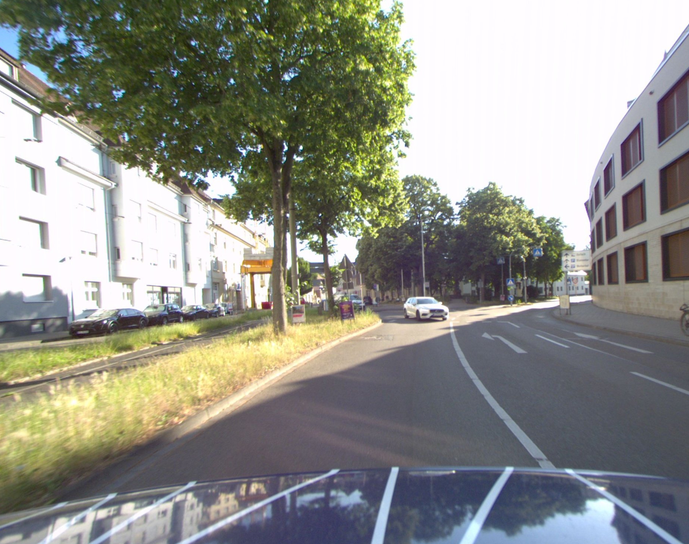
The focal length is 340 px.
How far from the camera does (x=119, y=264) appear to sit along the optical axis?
28.6m

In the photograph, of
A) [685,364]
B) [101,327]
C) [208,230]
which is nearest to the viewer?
[685,364]

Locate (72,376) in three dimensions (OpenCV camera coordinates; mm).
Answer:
(-6611, 2653, 9405)

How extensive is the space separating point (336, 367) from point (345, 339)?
4.59m

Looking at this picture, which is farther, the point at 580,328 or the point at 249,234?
the point at 249,234

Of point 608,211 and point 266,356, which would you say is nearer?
point 266,356

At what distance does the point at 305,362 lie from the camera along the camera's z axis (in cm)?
863

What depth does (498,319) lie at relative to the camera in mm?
19998

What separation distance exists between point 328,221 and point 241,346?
36.1ft

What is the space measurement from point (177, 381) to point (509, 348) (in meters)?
8.59

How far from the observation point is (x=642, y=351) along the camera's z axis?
8006 millimetres

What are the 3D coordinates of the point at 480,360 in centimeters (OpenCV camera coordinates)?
(346, 223, 791)

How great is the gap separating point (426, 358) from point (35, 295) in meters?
23.4

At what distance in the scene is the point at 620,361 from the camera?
23.1 feet

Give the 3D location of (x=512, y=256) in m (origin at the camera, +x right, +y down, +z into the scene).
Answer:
(22.63, -2.11, 42.47)

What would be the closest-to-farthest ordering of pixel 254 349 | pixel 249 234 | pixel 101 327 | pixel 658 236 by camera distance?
pixel 254 349
pixel 658 236
pixel 101 327
pixel 249 234

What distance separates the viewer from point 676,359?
6.86 metres

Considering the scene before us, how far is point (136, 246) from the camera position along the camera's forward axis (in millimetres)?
30335

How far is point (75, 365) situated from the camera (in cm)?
1016

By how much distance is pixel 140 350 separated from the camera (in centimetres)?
1298

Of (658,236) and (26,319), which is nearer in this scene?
(658,236)

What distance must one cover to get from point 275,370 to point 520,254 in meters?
42.3

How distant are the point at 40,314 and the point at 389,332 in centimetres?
2000
